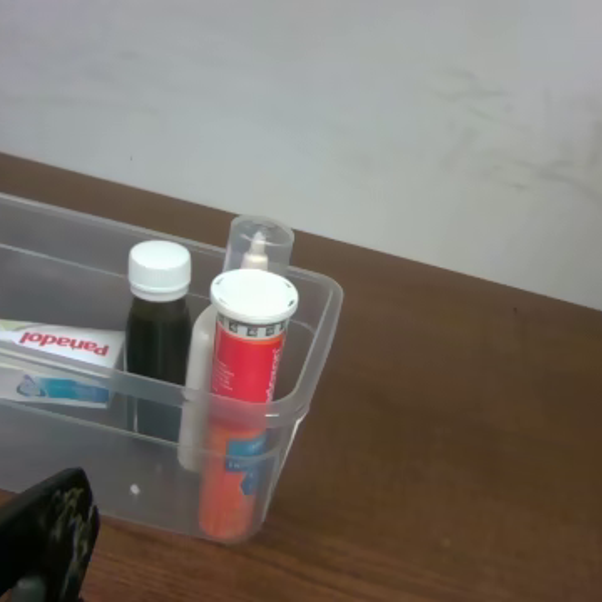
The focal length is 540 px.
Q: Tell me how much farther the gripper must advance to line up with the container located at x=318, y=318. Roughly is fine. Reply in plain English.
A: The gripper's remaining advance to be level with the container located at x=318, y=318 is 8 in.
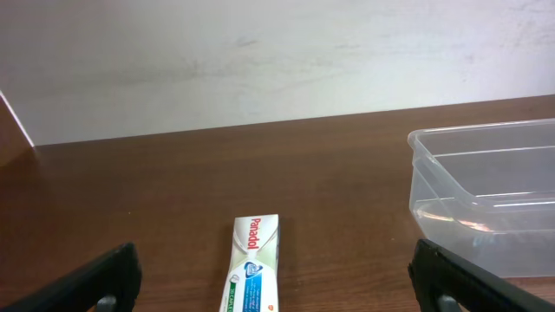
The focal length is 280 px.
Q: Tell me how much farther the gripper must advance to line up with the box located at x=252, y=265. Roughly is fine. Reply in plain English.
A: The gripper's remaining advance to be level with the box located at x=252, y=265 is 5 in.
